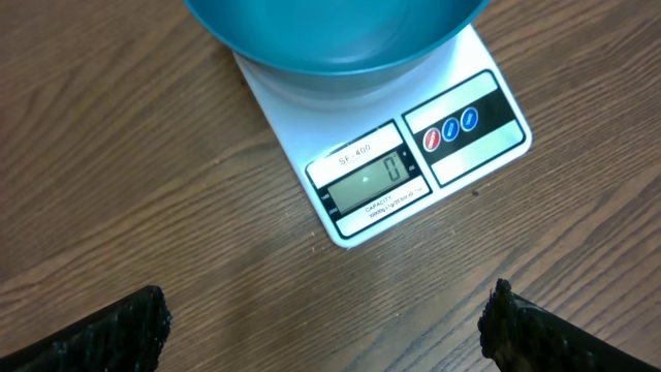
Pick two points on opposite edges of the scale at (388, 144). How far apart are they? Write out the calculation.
True size ~ 15.3 cm
Edge pixels: (286, 155), (486, 49)
Size in the image = sqrt((486 - 286)**2 + (155 - 49)**2) = 226 px
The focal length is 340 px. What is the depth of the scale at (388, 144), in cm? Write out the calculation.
Depth = focal length * true size / size in the image = 340 * 15.3 / 226 = 23.0 cm
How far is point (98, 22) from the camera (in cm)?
26.6
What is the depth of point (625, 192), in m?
0.234
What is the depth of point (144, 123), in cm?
25.5
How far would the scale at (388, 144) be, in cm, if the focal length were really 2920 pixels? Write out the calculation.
Depth = focal length * true size / size in the image = 2920 * 15.3 / 226 = 197.7 cm
